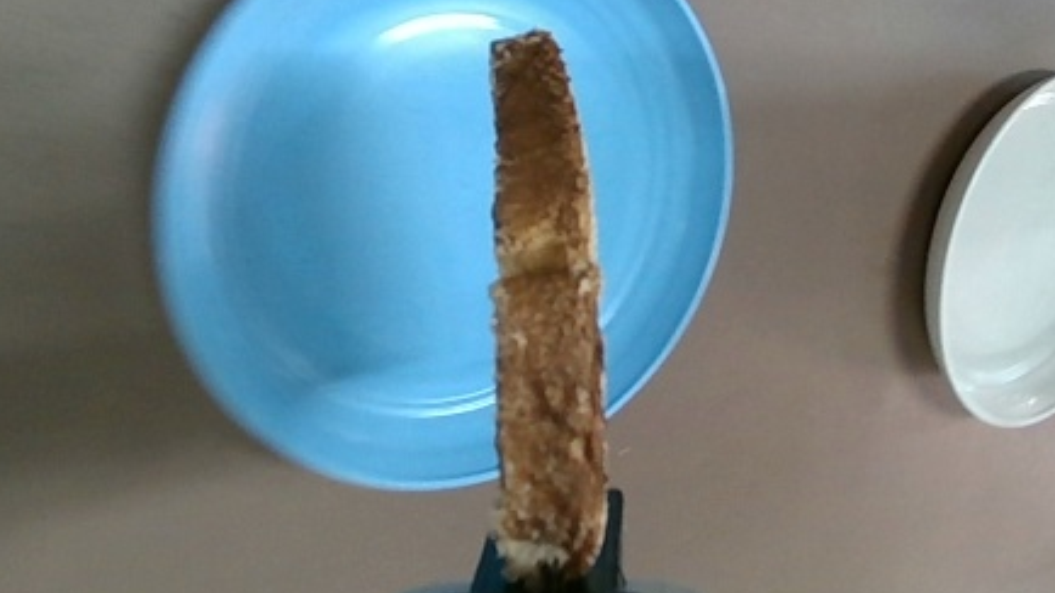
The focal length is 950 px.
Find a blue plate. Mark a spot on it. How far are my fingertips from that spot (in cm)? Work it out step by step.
Where the fingertips would meet: pixel (561, 546), depth ≈ 16.4 cm
Blue plate: pixel (324, 190), depth ≈ 29.6 cm
Ahead = object depth - fingertip depth = 29.6 - 16.4 = 13.2 cm
Right of the fingertips ≈ -8.3 cm
Down from the fingertips ≈ -6.2 cm
Total distance = sqrt(ahead^2 + right^2 + down^2) = sqrt(13.2^2 + (-8.3)^2 + (-6.2)^2) = 16.8 cm
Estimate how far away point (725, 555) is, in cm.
44.9
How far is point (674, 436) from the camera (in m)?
0.414
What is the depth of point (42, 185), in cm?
26.0
